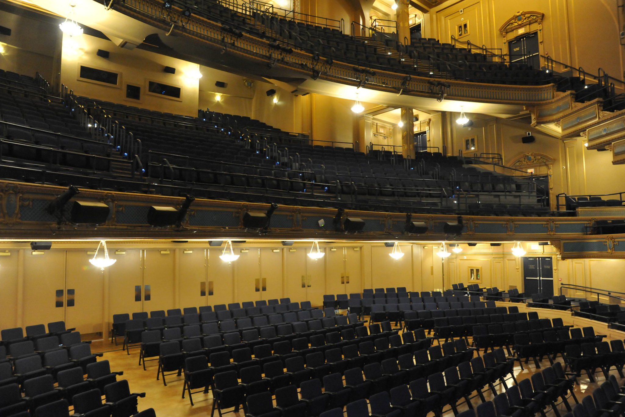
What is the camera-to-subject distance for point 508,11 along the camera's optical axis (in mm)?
21109

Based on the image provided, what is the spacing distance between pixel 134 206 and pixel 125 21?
7.41m

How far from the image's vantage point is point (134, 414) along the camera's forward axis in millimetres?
4957

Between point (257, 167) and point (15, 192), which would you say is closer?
point (15, 192)

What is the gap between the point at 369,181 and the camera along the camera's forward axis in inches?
570

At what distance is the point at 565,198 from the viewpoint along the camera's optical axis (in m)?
16.8

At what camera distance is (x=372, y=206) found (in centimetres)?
1209

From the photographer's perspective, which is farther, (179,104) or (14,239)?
(179,104)

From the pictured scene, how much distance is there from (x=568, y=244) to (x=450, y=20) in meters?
14.7

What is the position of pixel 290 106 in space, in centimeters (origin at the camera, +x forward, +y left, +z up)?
(2027, 104, 478)

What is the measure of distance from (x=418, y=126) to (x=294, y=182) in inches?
574

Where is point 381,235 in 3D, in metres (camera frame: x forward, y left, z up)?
(11.95, -1.90, -0.74)

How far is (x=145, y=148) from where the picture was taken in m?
10.6

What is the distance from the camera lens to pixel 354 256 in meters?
16.1

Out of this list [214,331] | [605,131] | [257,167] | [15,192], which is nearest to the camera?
[15,192]

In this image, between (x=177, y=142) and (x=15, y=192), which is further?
(x=177, y=142)

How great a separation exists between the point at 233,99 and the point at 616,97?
15144 millimetres

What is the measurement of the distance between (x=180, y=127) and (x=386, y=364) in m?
11.4

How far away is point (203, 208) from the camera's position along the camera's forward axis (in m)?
8.45

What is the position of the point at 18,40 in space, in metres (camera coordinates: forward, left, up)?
(14.30, 9.73, 5.56)

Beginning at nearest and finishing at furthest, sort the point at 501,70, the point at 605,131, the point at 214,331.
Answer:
the point at 214,331, the point at 605,131, the point at 501,70

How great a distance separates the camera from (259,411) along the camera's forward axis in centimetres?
490

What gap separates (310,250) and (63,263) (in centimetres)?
740
